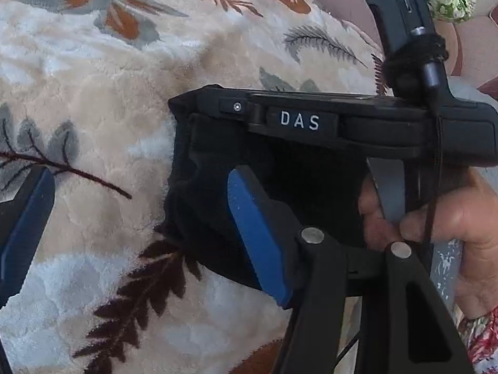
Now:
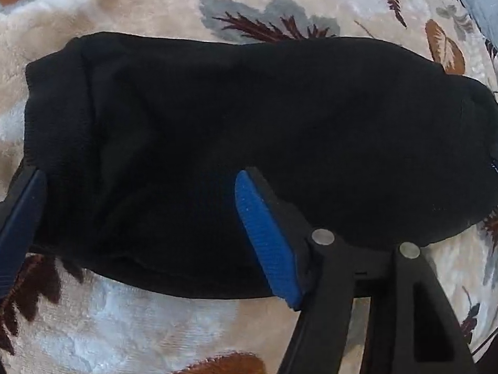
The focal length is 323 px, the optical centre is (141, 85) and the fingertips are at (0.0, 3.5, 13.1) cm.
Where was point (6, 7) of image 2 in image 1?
[132, 41]
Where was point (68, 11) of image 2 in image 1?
[184, 61]
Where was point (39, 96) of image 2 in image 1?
[182, 130]
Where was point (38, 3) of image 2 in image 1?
[161, 47]
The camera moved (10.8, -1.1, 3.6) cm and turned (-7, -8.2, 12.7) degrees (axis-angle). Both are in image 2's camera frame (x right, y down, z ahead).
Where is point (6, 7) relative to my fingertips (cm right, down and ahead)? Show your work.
Match in image 1: (132, 41)
Lens distortion: too large to triangulate
Depth by eye ≈ 20.0 cm
Right of the camera ≈ -9.1 cm
Down from the camera ≈ -5.3 cm
From the fingertips = (right, down, depth) − fingertips = (-9.1, -5.3, 20.0) − (0.0, 3.5, 13.1) = (-9.1, -8.8, 6.9) cm
Between the fingers? no
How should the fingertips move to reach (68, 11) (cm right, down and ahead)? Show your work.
Match in image 1: (184, 61)
Lens distortion: small
With the camera's turn undone = (184, 61) rotated by (7, 8.2, -12.7) degrees = (222, 5)
Parallax in x = 222 − 68 = 154 px
Pixels from centre = 222 − 141 = 81 px
Depth = (focal length × move right − pixels from centre × move ahead) / parallax = (323 × 10.8 − 81 × 3.6) / 154 = (3488.4 − 291.6) / 154 = 3196.8 / 154 = 20.8 cm
Right of the camera ≈ -4.9 cm
Down from the camera ≈ -5.0 cm
From the fingertips = (right, down, depth) − fingertips = (-4.9, -5.0, 20.8) − (0.0, 3.5, 13.1) = (-4.9, -8.5, 7.7) cm
Between the fingers? no
